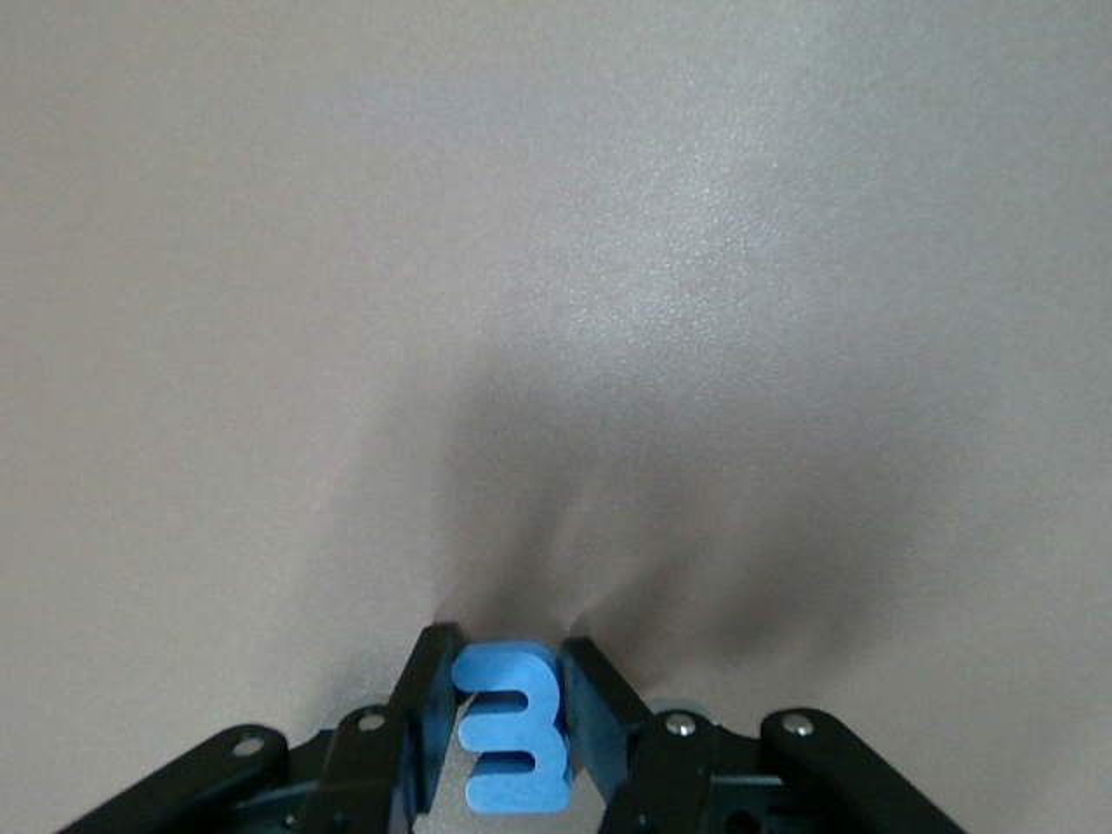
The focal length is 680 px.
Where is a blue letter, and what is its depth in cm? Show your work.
Pixel: (509, 753)
Edges: (457, 733), (562, 723)
Span in the image = sqrt((562 - 457)**2 + (733 - 723)**2) = 105 px
Real span ~ 2.3 cm
Distance from the camera = focal length * real span / span in the image = 680 * 2.3 / 105 = 14.9 cm
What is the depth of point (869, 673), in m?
0.14
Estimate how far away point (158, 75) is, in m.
0.16
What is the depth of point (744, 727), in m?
0.15
